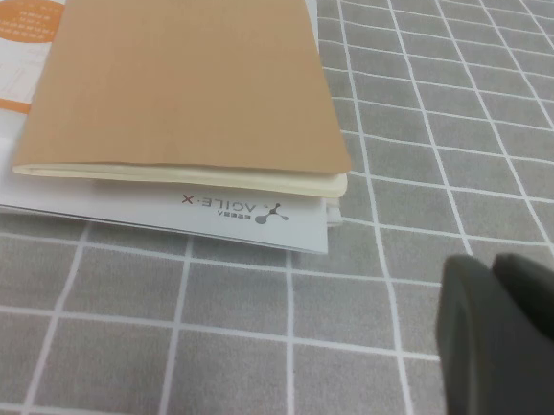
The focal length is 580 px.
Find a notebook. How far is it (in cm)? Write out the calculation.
Position in the image: (183, 70)
Edge pixels: (47, 60), (326, 82)
Span in the image = √((326 − 47)² + (82 − 60)²) = 280 px
Physical span ≈ 13.8 cm
Distance = focal length × physical span / span in the image = 580 × 13.8 / 280 = 28.6 cm
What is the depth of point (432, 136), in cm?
37.5
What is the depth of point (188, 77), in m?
0.285
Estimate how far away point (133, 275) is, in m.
0.257
